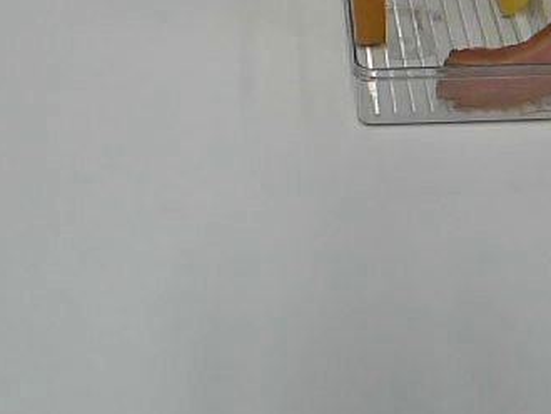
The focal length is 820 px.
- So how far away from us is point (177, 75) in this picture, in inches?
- 20 in
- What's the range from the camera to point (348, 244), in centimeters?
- 43 cm
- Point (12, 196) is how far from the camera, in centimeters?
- 45 cm
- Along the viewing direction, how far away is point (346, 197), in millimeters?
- 448 mm
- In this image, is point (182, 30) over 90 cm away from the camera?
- Nope
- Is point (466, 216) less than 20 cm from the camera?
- Nope
